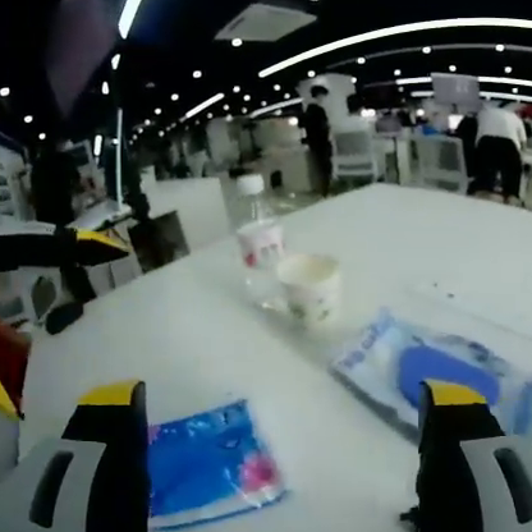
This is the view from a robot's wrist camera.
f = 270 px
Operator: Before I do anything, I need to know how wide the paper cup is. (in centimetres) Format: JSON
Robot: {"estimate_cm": 6.0}
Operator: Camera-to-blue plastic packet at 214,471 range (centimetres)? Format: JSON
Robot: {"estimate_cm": 16.3}
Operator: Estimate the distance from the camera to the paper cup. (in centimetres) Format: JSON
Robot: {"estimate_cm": 29.6}
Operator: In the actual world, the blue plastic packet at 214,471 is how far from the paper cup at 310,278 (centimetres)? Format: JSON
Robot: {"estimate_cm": 21.5}
